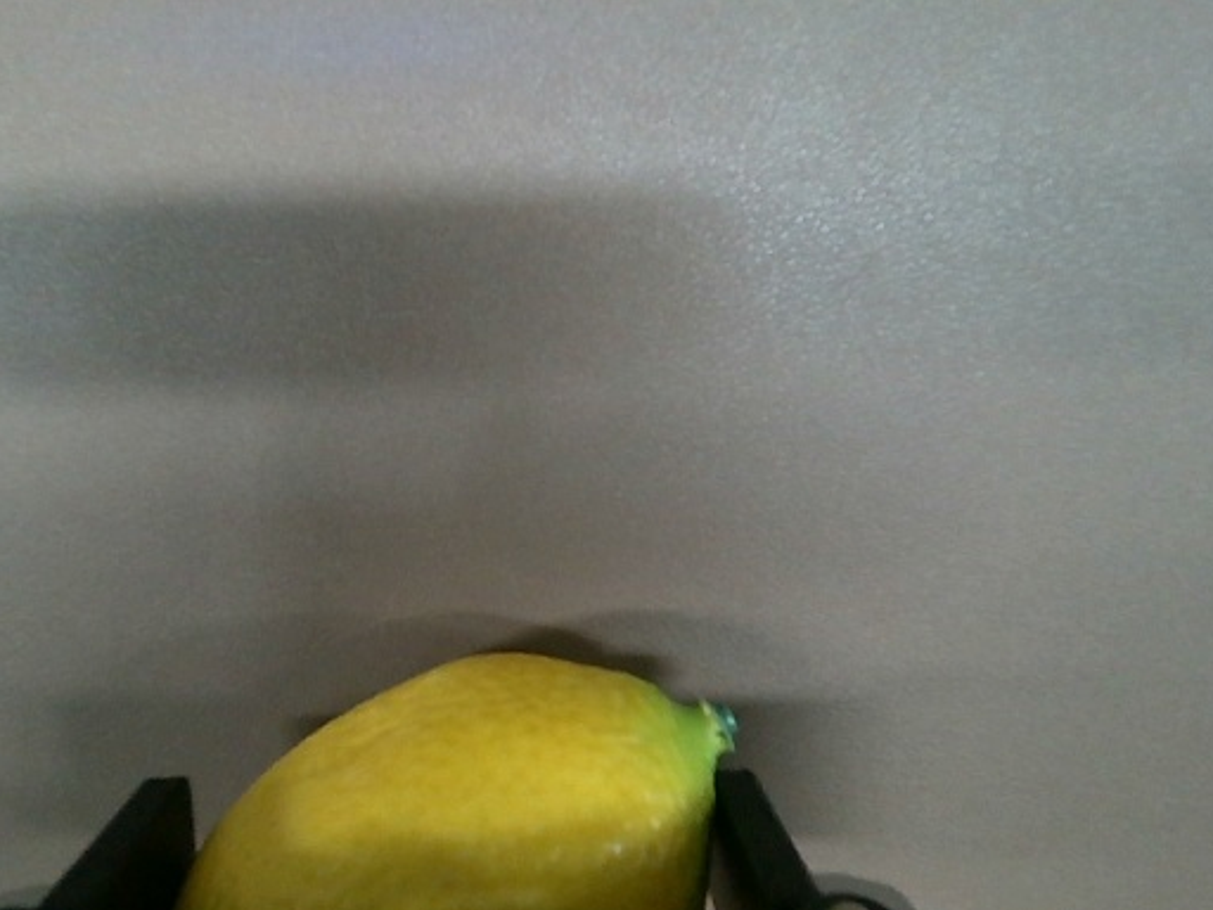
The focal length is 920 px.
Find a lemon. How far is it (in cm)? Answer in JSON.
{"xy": [477, 849], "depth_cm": 11.4}
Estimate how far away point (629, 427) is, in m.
0.146
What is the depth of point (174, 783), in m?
0.145
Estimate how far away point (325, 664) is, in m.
0.159
